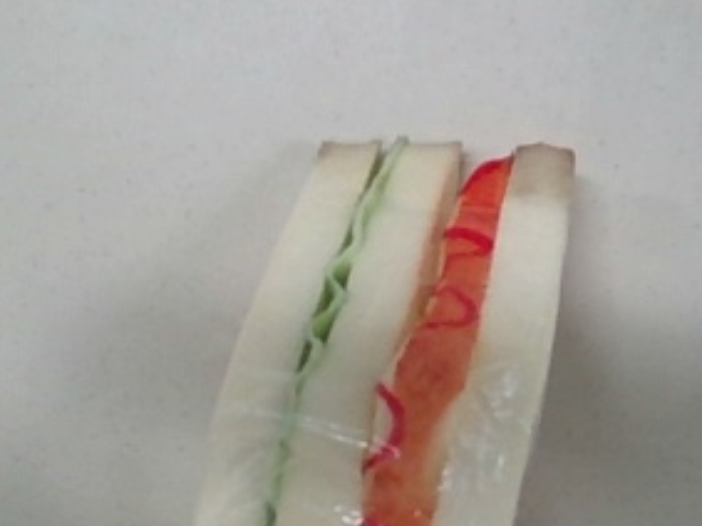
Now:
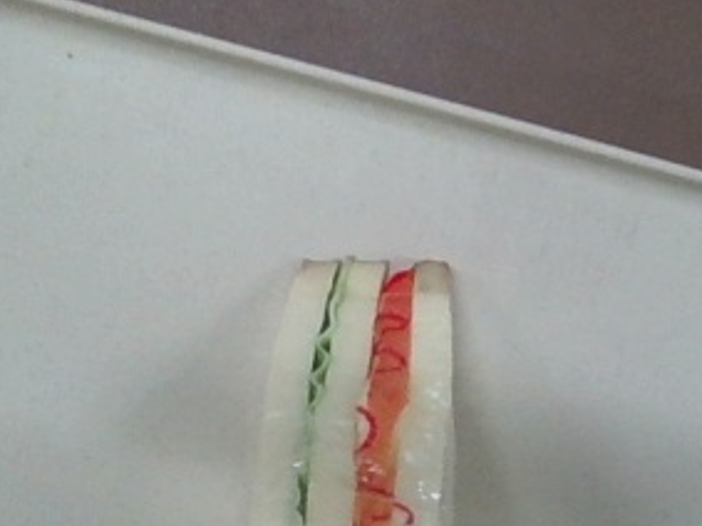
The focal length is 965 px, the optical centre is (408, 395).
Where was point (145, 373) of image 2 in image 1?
[94, 332]
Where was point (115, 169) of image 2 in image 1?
[34, 19]
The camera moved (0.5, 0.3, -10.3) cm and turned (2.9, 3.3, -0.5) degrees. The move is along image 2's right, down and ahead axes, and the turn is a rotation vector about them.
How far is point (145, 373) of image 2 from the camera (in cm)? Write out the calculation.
In image 1: (94, 332)
Lens distortion: small
With the camera's turn undone = (94, 332) rotated by (-2.9, -3.3, 0.5) degrees = (32, 377)
Disparity in x = 32 - 145 = -113 px
Pixels from centre = 32 - 408 = -376 px
Depth = (focal length × move right - pixels from centre × move ahead) / disparity = (965 × 0.5 - (-376) × (-10.3)) / (-113) = (482.5 - 3872.8) / (-113) = -3390.3 / (-113) = 30.0 cm
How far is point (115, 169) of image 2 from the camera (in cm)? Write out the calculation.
In image 1: (34, 19)
Lens distortion: small
With the camera's turn undone = (34, 19) rotated by (-2.9, -3.3, 0.5) degrees = (-21, 62)
Disparity in x = -21 - 115 = -136 px
Pixels from centre = -21 - 408 = -429 px
Depth = (focal length × move right - pixels from centre × move ahead) / disparity = (965 × 0.5 - (-429) × (-10.3)) / (-136) = (482.5 - 4418.7) / (-136) = -3936.2 / (-136) = 28.9 cm
